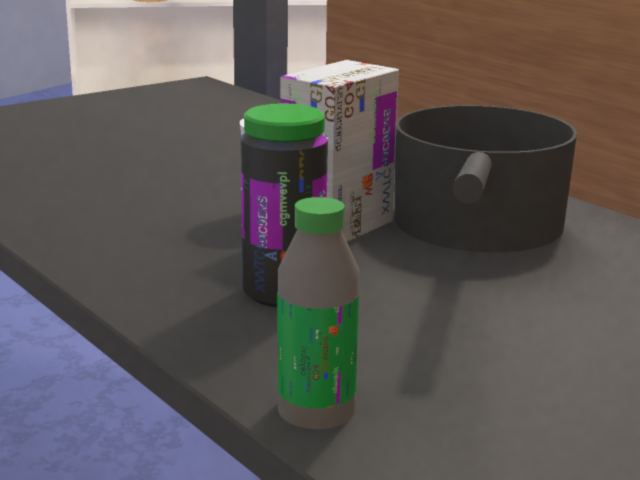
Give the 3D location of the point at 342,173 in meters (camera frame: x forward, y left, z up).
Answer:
(0.919, -0.020, 0.059)

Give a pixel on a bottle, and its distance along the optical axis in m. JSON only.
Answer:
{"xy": [318, 319], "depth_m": 0.623}

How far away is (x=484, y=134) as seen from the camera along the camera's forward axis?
1.06 meters

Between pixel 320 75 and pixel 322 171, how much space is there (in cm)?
16.1

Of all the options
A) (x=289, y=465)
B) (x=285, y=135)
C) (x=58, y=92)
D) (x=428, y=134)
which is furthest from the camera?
(x=58, y=92)

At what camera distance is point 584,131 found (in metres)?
1.36

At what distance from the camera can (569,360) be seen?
0.74 metres

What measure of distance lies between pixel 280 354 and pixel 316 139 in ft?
0.65

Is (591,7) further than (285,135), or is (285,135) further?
(591,7)

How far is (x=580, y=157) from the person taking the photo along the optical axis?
137.0cm

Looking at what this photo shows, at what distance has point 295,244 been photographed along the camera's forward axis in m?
0.62

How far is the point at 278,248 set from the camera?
79.3 cm

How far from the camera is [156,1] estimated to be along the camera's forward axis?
2628mm

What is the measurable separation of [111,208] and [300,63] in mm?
1945

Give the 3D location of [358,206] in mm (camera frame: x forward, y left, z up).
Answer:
(951, -36, 31)

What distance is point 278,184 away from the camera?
77.4cm

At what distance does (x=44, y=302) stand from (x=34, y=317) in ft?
5.05
